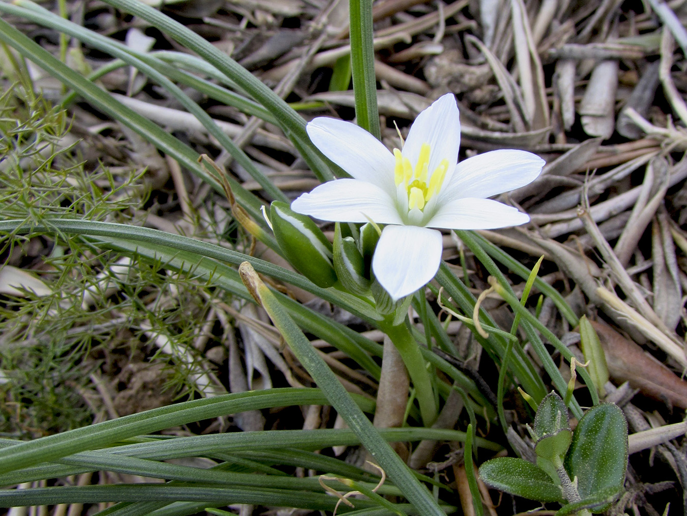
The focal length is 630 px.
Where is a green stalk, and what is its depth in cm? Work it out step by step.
Location: (414, 369)
Opposite edges: (396, 325), (433, 422)
Apparent span = √((433 − 396)² + (422 − 325)²) = 104 px
Actual span ≈ 1.9 cm
Depth = focal length × actual span ÷ apparent span = 630 × 1.9 ÷ 104 = 11.5 cm
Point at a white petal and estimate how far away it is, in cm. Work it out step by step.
Location: (347, 202)
Opposite edges: (295, 199), (394, 206)
Apparent span = √((394 − 295)² + (206 − 199)²) = 99 px
Actual span ≈ 1.4 cm
Depth = focal length × actual span ÷ apparent span = 630 × 1.4 ÷ 99 = 8.9 cm
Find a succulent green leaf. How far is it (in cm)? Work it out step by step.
Location: (599, 451)
Opposite edges: (595, 510), (607, 403)
Apparent span = √((607 − 595)² + (510 − 403)²) = 108 px
Actual span ≈ 1.7 cm
Depth = focal length × actual span ÷ apparent span = 630 × 1.7 ÷ 108 = 9.9 cm
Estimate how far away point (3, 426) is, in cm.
15.0
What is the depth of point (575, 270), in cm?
14.8
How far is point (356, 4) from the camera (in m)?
0.103
